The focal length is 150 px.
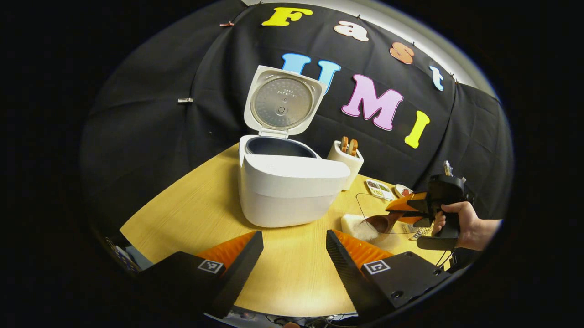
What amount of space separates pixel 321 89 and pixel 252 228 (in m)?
0.498

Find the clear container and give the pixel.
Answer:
(365,205)

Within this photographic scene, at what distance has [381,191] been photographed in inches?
24.33

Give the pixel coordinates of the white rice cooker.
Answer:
(283, 187)

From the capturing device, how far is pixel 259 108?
0.413 meters

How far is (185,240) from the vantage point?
20.4cm

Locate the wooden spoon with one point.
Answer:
[382, 222]

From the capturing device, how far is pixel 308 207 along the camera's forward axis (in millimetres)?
293

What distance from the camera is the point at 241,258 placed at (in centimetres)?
8.7

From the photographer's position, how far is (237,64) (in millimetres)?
577

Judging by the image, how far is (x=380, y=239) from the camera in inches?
11.49

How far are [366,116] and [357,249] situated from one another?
2.664 ft

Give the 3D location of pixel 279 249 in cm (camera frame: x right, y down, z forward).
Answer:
(-2.7, 20.3, 26.9)

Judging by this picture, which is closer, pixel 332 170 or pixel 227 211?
pixel 332 170

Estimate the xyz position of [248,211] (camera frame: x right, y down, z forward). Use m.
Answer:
(-0.090, 0.101, 0.277)

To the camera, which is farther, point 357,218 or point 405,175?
point 405,175

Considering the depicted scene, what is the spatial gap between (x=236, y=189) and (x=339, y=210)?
339 millimetres

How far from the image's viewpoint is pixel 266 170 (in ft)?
0.738

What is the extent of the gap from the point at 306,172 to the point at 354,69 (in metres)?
0.788

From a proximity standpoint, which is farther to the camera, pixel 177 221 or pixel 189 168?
pixel 189 168
